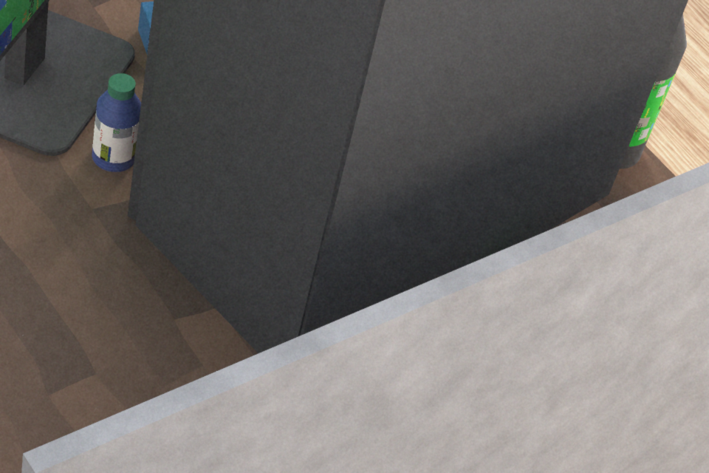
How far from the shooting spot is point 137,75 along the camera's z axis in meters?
2.190

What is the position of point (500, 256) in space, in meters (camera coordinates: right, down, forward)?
(0.127, 0.017, 1.567)

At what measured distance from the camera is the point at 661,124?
3414mm

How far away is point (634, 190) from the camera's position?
2209mm

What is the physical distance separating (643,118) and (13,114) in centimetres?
75.0

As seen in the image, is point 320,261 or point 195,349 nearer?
point 320,261

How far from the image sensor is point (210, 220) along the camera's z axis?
189.5 cm

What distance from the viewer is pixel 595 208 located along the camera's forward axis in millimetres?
2175

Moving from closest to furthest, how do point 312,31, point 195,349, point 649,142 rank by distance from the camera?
point 312,31 → point 195,349 → point 649,142

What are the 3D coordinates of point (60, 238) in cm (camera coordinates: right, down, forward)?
(-32.6, 0.2, 199.5)

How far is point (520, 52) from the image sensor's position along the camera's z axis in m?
1.766

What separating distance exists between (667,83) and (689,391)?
367 millimetres

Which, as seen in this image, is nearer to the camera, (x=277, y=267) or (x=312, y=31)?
(x=312, y=31)

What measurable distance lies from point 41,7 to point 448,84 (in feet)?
1.900

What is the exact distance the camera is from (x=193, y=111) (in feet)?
6.004

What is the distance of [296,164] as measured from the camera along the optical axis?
5.661 feet

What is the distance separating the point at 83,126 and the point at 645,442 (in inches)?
29.68

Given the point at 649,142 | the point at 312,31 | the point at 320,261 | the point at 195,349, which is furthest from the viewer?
the point at 649,142

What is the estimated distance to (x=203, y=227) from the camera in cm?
191.2

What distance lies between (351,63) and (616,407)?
1.892 ft

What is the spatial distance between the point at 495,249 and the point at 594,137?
0.170 metres

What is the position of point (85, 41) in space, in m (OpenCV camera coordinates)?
(-0.329, -0.238, 2.199)

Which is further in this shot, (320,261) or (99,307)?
(99,307)
